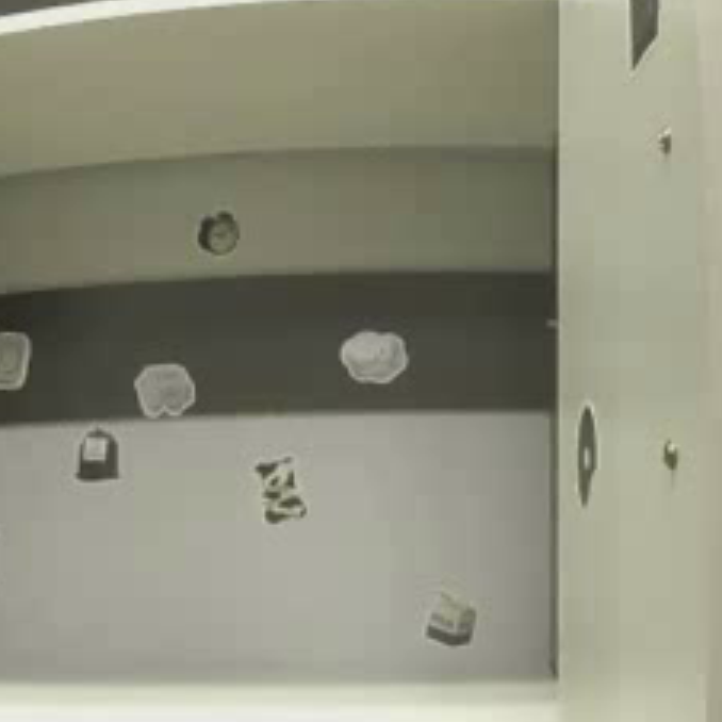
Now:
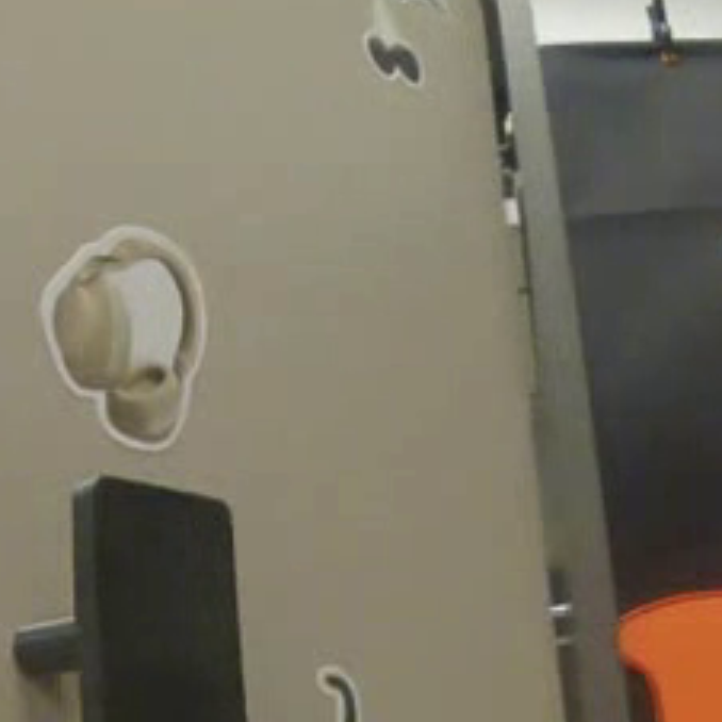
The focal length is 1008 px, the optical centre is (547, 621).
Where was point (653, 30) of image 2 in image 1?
out of view
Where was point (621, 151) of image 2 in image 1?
out of view
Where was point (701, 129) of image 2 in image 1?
out of view
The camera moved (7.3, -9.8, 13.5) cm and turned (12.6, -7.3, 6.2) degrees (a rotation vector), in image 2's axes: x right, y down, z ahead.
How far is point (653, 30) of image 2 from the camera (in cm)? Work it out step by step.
In image 1: out of view, so can't triangulate
Estimated depth ≈ 95.8 cm
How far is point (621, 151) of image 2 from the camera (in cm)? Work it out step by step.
In image 1: out of view, so can't triangulate
Estimated depth ≈ 92.9 cm
